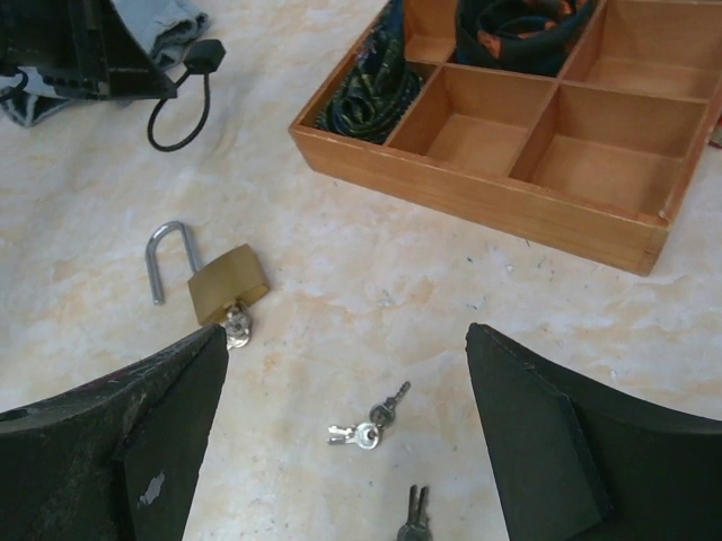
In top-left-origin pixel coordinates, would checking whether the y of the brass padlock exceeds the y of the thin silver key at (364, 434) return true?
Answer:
no
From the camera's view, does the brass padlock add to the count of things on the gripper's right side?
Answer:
no
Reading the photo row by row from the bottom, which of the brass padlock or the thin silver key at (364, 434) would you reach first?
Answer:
the thin silver key
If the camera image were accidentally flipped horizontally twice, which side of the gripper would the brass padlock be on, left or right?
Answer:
left
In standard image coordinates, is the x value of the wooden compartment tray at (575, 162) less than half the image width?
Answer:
no
